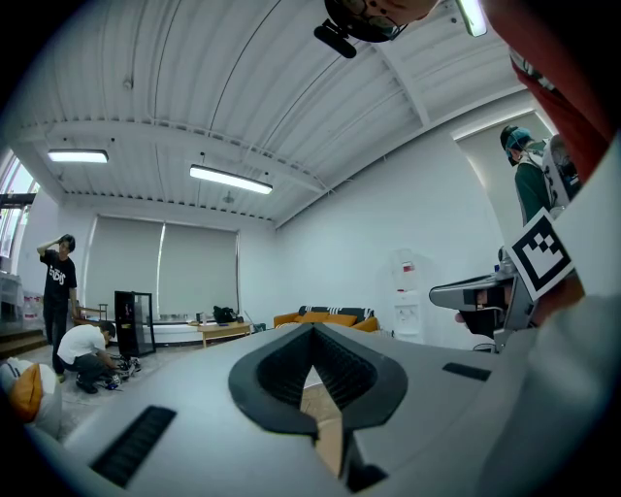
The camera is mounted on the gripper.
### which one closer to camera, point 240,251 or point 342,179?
point 342,179

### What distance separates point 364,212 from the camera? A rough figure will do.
2.1m

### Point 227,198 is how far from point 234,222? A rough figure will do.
0.7m

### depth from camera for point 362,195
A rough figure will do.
2.2m

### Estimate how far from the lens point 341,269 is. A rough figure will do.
2.4m

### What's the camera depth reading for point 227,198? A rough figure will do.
2.9m

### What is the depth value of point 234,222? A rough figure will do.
3.4m

